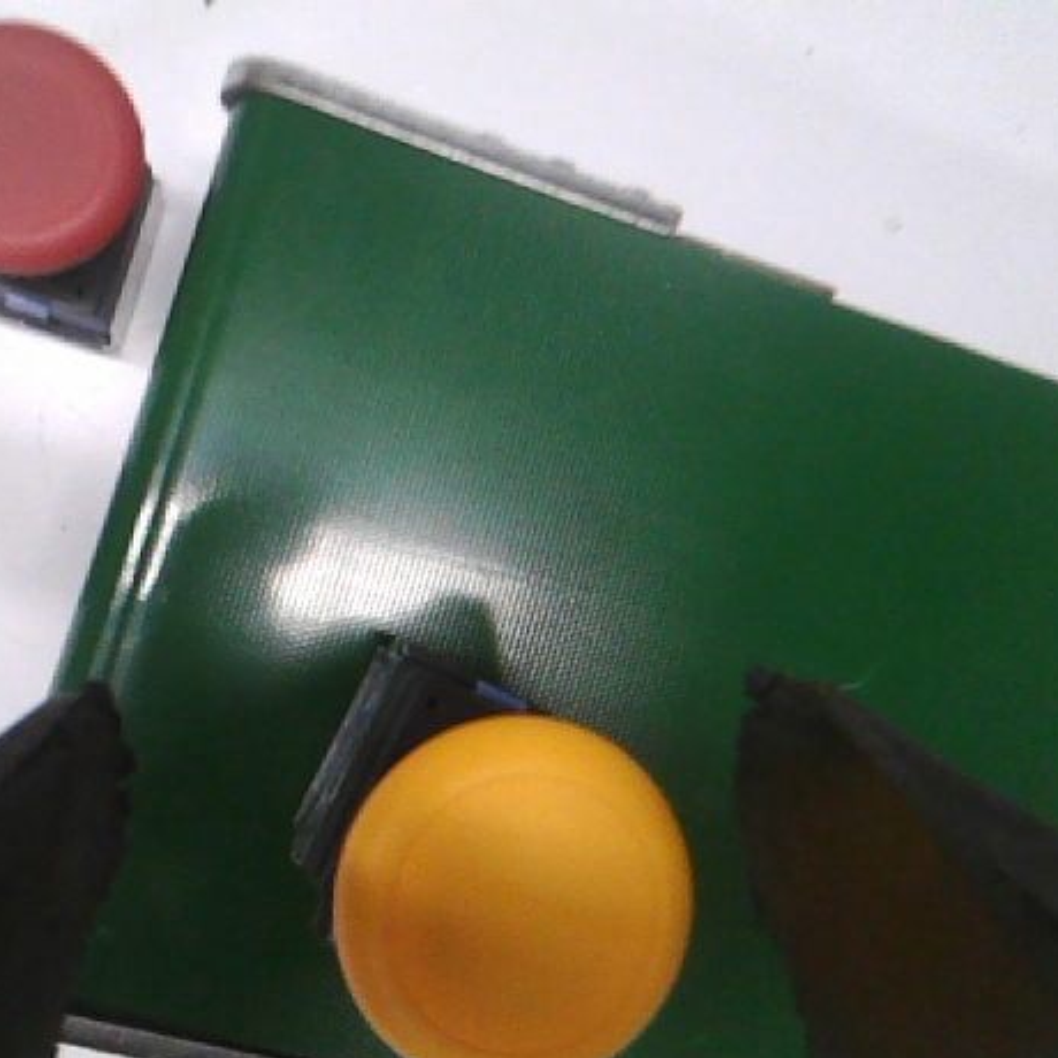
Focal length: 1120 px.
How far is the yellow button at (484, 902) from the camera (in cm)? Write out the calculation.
Real span ≈ 4.1 cm
Opposite edges: (334, 902), (691, 902)
Span in pixels = 691 − 334 = 357 px
Distance from the camera = focal length × real span / span in pixels = 1120 × 4.1 / 357 = 12.9 cm
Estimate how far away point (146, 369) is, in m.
0.25
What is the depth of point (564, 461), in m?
0.20
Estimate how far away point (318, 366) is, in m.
0.19
